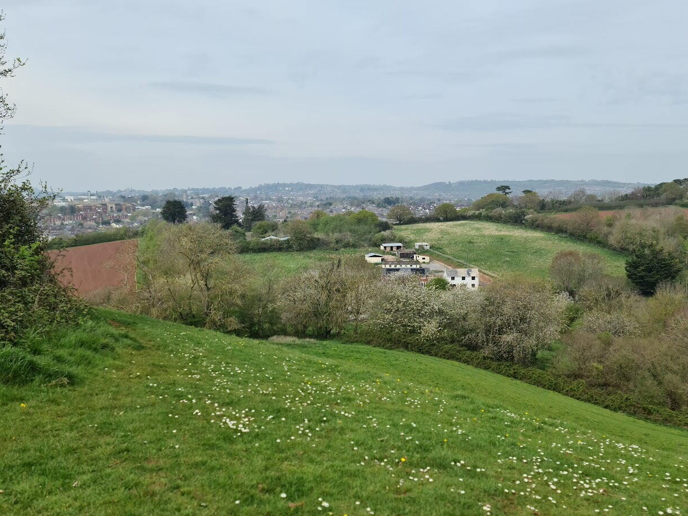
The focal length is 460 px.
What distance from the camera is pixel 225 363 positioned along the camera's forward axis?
54.8ft

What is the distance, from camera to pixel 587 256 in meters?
75.8

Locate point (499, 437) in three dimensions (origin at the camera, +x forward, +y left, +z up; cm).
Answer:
(1256, -430, -494)

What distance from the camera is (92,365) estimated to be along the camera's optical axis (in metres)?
13.4

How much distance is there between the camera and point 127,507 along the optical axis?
720 cm

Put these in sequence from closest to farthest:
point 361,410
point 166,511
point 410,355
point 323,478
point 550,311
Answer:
1. point 166,511
2. point 323,478
3. point 361,410
4. point 410,355
5. point 550,311

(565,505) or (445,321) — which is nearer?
(565,505)

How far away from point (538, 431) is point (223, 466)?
9932 mm

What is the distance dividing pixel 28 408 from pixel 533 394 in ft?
83.7

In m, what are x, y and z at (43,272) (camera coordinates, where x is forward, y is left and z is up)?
(16.98, 10.52, -0.53)

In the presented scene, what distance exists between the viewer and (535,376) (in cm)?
3442

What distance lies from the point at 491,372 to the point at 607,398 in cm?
800

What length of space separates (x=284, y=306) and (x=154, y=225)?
17.6 metres

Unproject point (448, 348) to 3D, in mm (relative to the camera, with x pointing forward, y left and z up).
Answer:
(39592, -9025, -7857)

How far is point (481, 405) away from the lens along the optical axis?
17.1 m

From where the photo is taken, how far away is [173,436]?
9.80 m

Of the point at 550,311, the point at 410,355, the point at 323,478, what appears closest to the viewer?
the point at 323,478

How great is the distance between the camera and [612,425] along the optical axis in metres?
21.4

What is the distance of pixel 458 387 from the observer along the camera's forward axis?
23.3 meters

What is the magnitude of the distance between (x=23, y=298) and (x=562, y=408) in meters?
23.6

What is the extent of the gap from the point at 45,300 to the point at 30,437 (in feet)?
25.9

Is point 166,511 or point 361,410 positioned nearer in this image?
point 166,511

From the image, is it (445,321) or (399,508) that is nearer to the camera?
(399,508)
